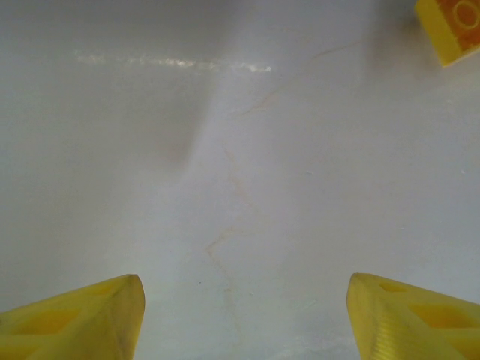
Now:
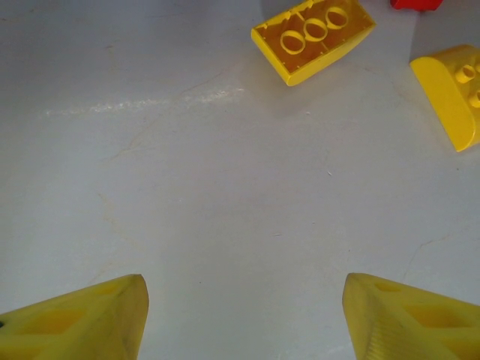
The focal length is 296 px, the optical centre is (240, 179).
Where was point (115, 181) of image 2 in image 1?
[244, 140]
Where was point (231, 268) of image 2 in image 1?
[354, 256]
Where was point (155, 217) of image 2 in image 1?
[283, 187]
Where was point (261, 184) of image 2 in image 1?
[393, 170]
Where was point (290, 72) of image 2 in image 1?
[462, 50]
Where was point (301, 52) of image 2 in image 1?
[473, 28]
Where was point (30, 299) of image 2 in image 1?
[146, 254]
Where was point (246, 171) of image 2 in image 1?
[380, 154]
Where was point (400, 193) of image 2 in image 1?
out of view
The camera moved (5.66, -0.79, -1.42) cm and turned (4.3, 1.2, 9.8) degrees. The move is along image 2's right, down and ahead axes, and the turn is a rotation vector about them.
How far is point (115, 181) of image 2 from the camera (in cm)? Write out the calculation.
Same point in image 1: (244, 140)
Lens distortion: small
Corrected for the turn = (244, 140) rotated by (-4.3, -1.2, -9.8) degrees = (233, 163)
Parallax in x = 233 - 115 = 118 px
Pixels from centre = 233 - 240 = -7 px
Depth = (focal length · move right - pixels from centre · move ahead) / parallax = (296 · 5.66 - (-7) · (-1.42)) / 118 = (1675.36 - 9.94) / 118 = 1665.42 / 118 = 14.1 cm
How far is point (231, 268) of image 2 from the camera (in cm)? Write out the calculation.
Same point in image 1: (354, 256)
Lens distortion: small
Corrected for the turn = (354, 256) rotated by (-4.3, -1.2, -9.8) degrees = (363, 259)
Parallax in x = 363 - 231 = 132 px
Pixels from centre = 363 - 240 = 123 px
Depth = (focal length · move right - pixels from centre · move ahead) / parallax = (296 · 5.66 - 123 · (-1.42)) / 132 = (1675.36 - (-174.66)) / 132 = 1850.02 / 132 = 14.0 cm
